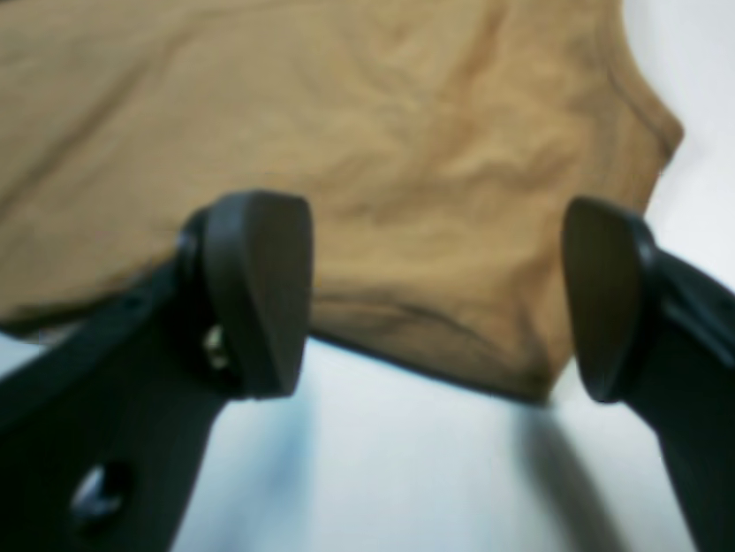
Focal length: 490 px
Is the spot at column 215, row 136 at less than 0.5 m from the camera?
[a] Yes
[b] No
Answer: [a] Yes
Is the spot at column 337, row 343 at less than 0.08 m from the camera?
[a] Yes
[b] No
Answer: [b] No
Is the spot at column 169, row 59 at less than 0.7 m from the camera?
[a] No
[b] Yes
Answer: [b] Yes
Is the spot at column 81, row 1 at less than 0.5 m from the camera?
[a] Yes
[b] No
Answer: [a] Yes
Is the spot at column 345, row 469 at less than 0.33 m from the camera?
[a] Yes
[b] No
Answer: [a] Yes
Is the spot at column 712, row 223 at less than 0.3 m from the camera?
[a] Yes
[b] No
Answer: [a] Yes
